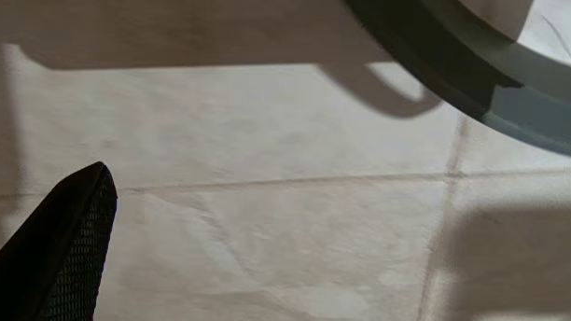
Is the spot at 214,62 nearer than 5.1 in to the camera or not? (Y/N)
N.
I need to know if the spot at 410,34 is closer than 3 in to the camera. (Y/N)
N.
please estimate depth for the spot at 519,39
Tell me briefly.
Estimated at 7.5 in.
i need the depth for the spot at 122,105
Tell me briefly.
Its depth is about 8.0 in.
